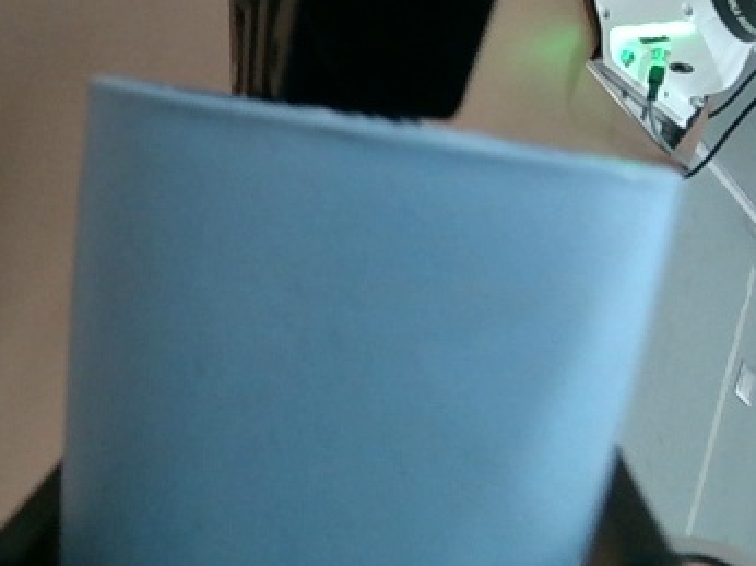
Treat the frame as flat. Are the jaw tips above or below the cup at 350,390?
below
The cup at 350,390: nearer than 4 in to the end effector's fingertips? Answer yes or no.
yes
